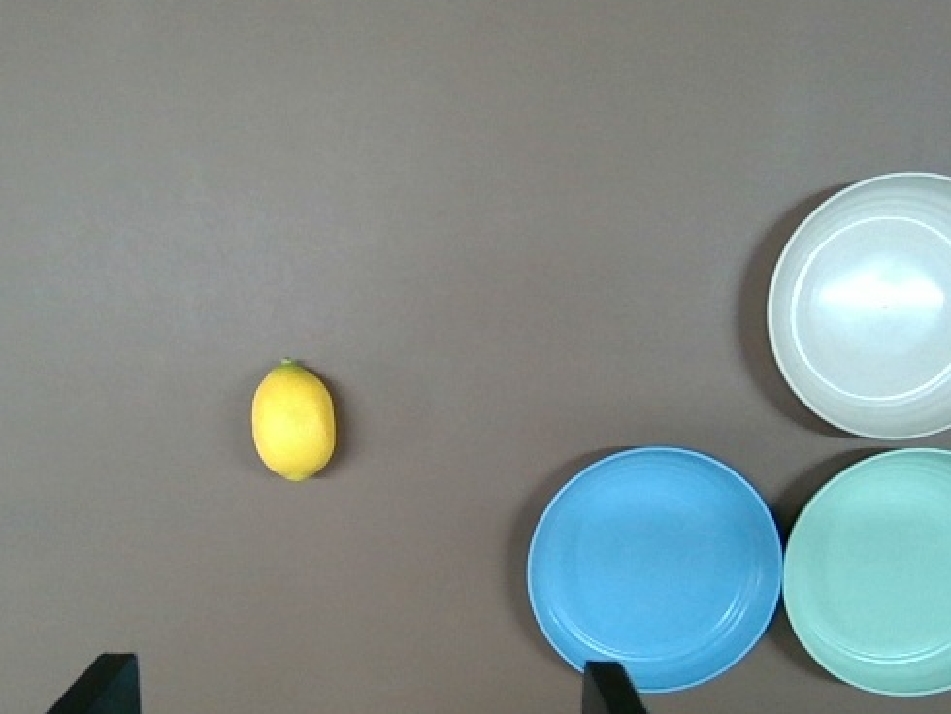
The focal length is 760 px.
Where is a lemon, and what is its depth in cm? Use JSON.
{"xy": [294, 410], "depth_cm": 55.2}
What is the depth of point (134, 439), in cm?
61.7
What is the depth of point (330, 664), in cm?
62.9
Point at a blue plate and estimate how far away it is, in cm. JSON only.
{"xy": [656, 551], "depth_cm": 60.1}
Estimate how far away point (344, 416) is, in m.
0.608
